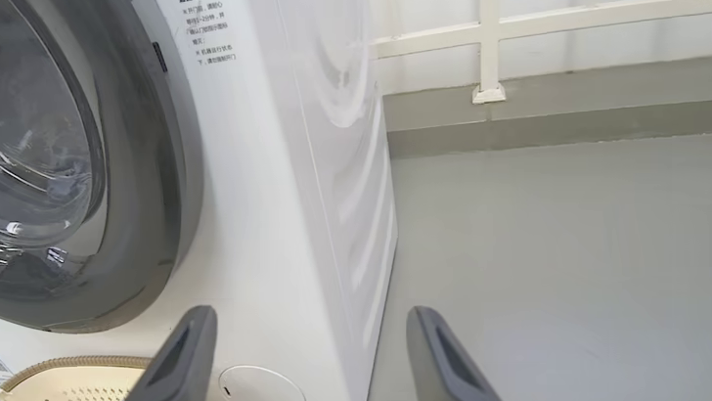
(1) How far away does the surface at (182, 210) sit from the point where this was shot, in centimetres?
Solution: approximately 33.3 centimetres
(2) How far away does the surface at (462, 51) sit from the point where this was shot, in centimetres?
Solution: approximately 110.8 centimetres
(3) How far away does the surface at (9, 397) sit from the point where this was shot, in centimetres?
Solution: approximately 49.1 centimetres
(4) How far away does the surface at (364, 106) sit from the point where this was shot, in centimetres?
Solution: approximately 57.8 centimetres
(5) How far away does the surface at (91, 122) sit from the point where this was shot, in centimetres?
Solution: approximately 31.5 centimetres
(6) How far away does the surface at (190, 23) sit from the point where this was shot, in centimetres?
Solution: approximately 29.9 centimetres
